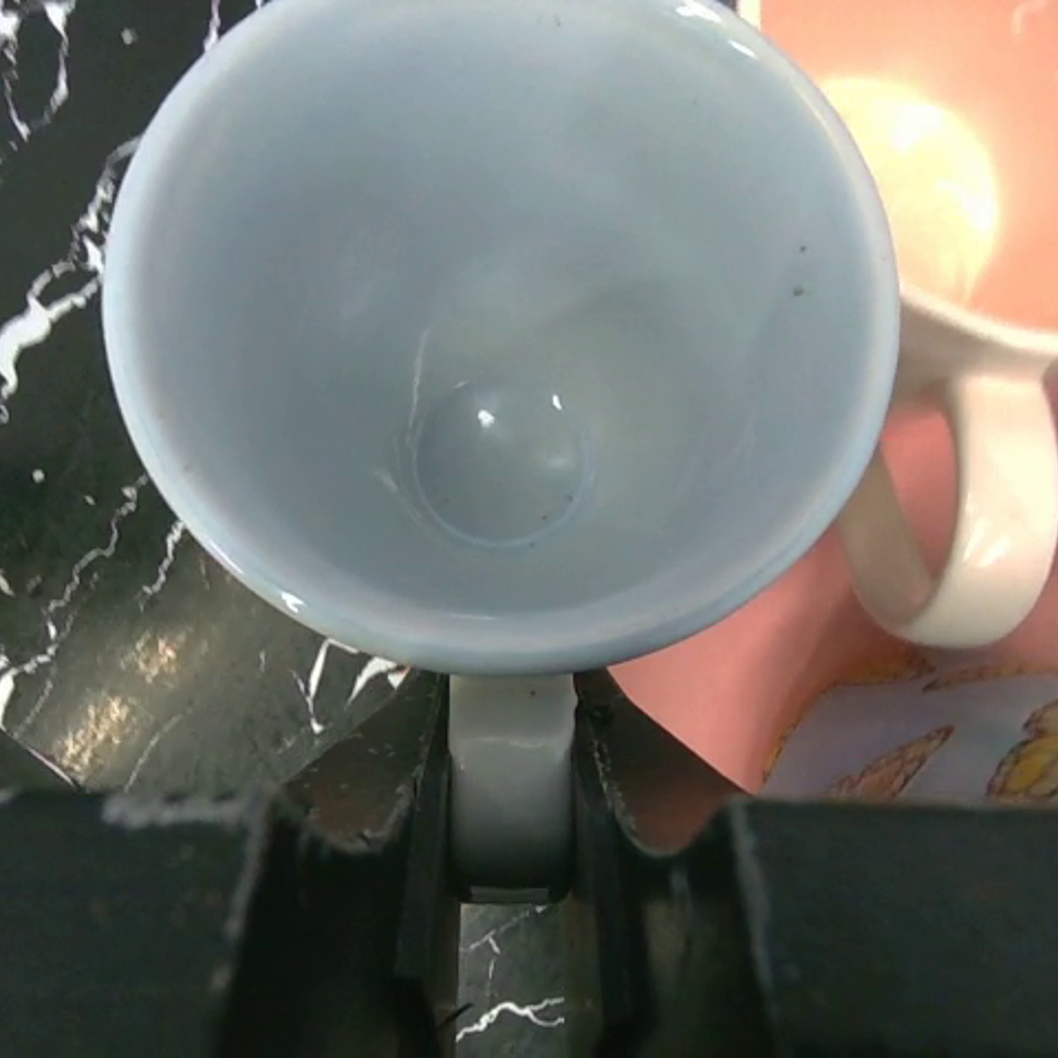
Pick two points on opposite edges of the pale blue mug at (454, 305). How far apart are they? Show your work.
Real span ≈ 8.4 cm
Edges: (185, 80), (777, 575)
Span in pixels = √((777 - 185)² + (575 - 80)²) = 772 px
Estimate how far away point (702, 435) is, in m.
0.12
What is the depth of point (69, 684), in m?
0.20
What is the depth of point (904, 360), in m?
0.12
